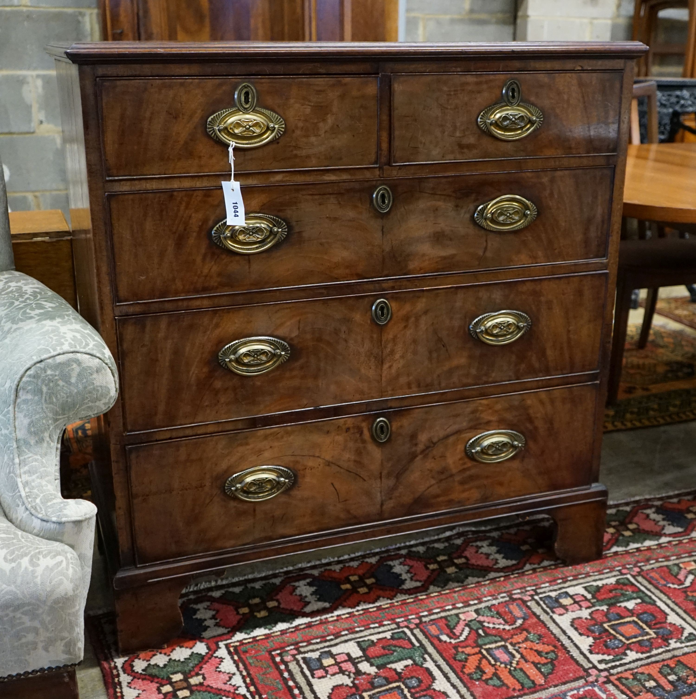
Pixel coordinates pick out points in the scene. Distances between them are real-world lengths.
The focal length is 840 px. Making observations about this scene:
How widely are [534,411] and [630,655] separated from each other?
1.61 ft

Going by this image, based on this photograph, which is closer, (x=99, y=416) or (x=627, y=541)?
(x=99, y=416)

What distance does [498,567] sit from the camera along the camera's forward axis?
1.84 meters

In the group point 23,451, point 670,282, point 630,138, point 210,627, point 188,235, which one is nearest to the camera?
point 23,451

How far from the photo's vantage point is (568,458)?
179 centimetres

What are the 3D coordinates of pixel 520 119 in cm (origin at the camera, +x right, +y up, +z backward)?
(31, 41, -151)

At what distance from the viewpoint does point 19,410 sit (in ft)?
3.78

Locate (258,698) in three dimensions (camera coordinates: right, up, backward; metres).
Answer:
(-0.15, -0.60, -1.45)

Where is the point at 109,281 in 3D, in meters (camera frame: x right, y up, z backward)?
(-0.39, 0.11, -1.38)

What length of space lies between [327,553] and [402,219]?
0.81 m

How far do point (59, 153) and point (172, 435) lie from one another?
5.29 ft

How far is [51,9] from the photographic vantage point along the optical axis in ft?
8.54

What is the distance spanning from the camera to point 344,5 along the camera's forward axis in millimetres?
2477

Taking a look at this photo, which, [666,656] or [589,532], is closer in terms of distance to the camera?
[666,656]

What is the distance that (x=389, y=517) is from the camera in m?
1.69

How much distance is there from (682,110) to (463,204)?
2.80 metres

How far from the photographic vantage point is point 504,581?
179 centimetres

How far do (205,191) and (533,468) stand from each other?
890 mm

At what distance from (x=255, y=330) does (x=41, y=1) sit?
1691mm

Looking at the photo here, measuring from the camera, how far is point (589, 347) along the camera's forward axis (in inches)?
67.6

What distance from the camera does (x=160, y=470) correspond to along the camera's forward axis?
1.51 meters

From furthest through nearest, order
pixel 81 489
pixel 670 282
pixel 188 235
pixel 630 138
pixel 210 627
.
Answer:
pixel 630 138
pixel 670 282
pixel 81 489
pixel 210 627
pixel 188 235

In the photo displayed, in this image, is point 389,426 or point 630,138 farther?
point 630,138
